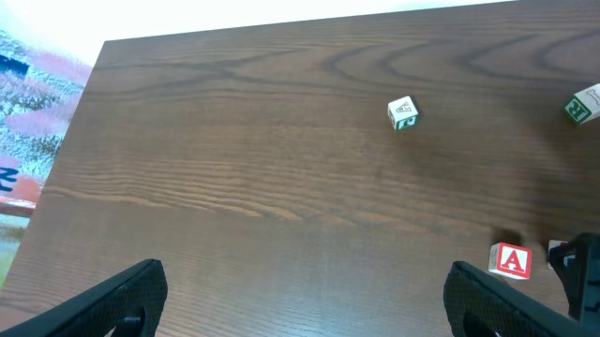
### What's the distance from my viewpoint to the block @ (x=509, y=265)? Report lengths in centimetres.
31.1 cm

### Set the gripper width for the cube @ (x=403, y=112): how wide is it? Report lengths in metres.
0.035 m

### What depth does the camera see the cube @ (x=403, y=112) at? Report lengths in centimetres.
39.7 cm

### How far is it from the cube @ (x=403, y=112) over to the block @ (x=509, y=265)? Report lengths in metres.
0.210 m

